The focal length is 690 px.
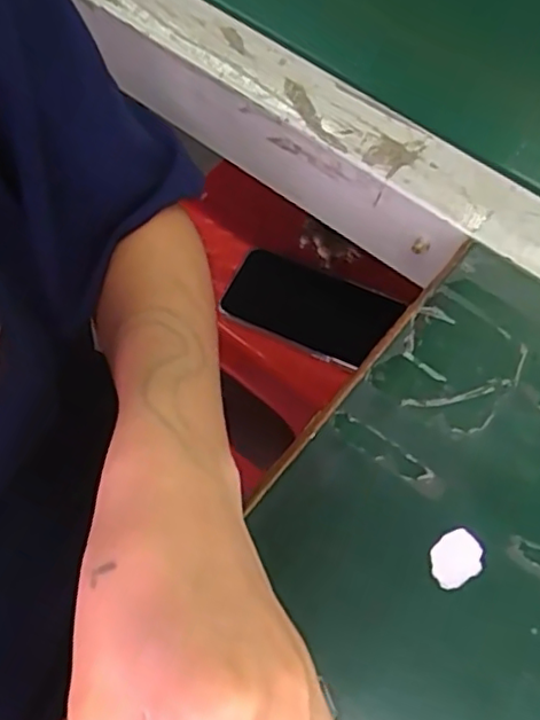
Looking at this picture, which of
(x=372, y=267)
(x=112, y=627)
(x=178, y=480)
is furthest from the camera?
(x=372, y=267)

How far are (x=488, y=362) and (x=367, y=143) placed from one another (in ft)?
0.401

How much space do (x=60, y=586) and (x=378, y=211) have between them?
0.240 metres

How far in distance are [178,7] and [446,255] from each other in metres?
0.196

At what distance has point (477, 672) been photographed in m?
0.240

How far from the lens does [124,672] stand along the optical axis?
188mm

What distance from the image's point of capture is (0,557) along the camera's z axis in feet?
1.070

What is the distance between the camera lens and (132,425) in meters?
0.240

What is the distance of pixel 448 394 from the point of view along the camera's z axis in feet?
0.911

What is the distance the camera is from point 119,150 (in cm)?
32.1

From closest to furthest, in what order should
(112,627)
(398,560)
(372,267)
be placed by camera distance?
(112,627) → (398,560) → (372,267)

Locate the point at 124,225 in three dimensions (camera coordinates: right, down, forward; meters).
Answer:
(-0.070, -0.065, 0.332)

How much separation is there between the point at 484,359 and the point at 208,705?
17.5 centimetres

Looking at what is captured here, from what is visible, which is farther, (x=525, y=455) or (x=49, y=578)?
(x=49, y=578)

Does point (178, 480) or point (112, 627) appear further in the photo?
point (178, 480)

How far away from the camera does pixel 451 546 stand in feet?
0.842

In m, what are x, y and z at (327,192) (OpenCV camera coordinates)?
(0.030, -0.087, 0.358)

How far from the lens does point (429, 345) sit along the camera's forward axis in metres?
0.286

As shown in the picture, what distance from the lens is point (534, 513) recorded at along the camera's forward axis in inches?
10.18

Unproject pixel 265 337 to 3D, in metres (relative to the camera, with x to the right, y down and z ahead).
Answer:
(-0.004, -0.020, 0.606)

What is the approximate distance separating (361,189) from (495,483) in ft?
0.512

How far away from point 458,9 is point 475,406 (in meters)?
0.583

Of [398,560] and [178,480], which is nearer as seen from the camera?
[178,480]
